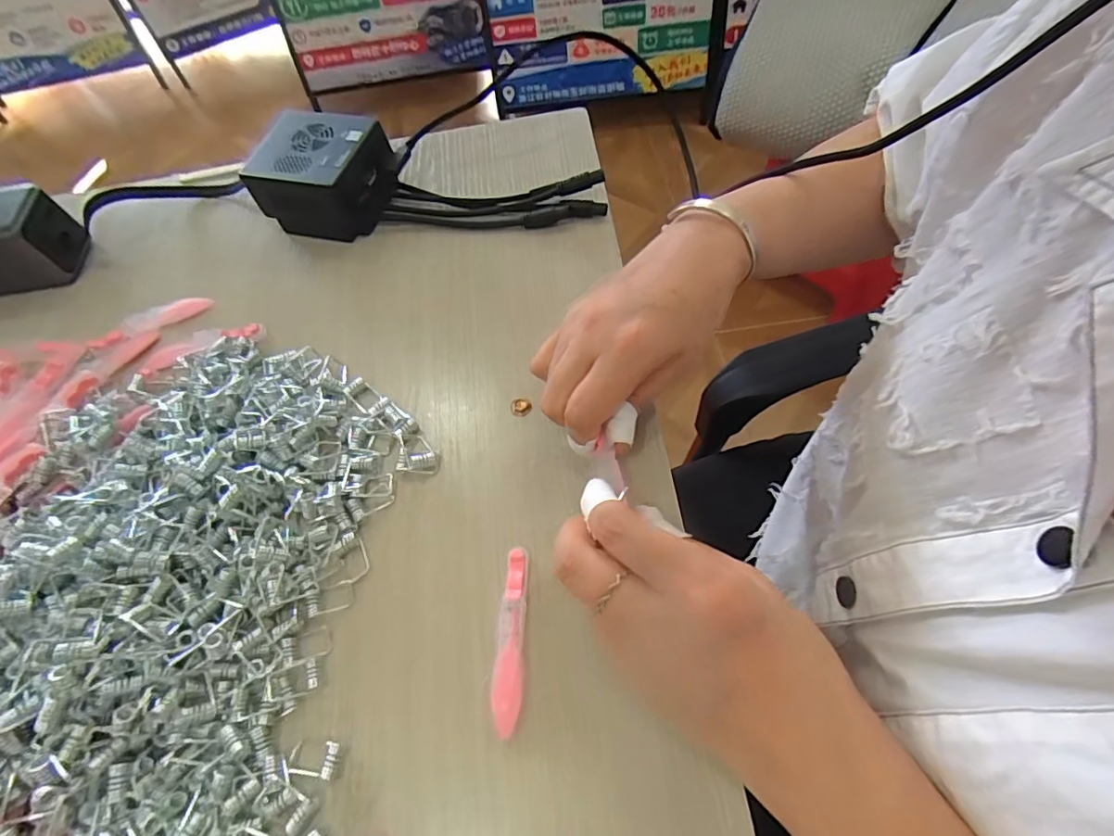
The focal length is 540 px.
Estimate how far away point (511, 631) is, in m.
0.244
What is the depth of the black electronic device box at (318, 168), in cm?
38.8
